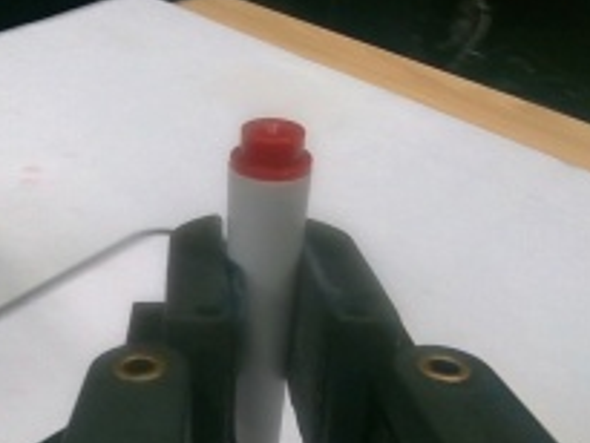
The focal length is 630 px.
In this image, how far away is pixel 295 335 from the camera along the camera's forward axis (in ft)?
0.304

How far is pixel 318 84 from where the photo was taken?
44.0cm

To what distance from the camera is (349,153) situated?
0.373 m

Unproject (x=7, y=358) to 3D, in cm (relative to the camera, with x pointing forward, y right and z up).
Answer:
(22.6, -11.1, -5.3)

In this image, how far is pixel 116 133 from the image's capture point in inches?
14.53

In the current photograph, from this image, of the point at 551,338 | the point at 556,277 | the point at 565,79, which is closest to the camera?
the point at 551,338

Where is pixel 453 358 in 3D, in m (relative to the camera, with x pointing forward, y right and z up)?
(0.074, 0.018, -0.016)

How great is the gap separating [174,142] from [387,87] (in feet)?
0.610

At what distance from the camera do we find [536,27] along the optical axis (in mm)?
1667

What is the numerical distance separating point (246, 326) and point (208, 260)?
12mm

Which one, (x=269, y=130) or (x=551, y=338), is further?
(x=551, y=338)

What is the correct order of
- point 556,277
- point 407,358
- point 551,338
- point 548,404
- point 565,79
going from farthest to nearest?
point 565,79, point 556,277, point 551,338, point 548,404, point 407,358

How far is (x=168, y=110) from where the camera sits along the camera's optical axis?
39.5 centimetres

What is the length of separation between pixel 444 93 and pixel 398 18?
128.6cm

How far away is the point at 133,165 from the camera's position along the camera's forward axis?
343 mm

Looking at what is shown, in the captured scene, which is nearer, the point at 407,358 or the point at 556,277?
the point at 407,358

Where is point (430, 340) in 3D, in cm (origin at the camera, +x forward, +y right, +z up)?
(26.2, 5.4, -4.9)

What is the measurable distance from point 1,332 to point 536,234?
255 mm

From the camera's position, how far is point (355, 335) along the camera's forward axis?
7.6cm

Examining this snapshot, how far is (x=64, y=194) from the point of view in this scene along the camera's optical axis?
0.316 meters

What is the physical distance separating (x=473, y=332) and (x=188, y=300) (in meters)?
0.213

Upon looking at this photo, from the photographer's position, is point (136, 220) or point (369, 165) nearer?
point (136, 220)
